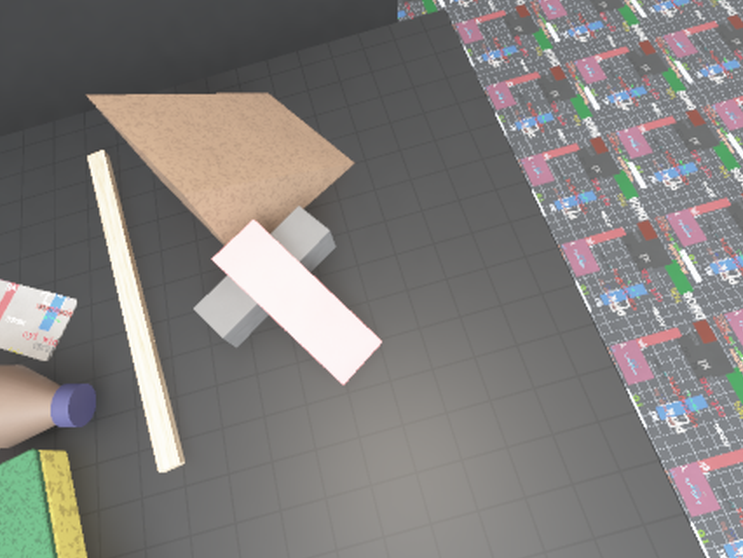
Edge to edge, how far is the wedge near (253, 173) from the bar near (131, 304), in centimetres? 4 centimeters
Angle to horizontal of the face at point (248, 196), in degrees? 90°
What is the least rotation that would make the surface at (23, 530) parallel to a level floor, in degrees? 0°
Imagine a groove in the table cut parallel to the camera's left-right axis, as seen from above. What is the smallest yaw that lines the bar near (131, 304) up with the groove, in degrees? 67°
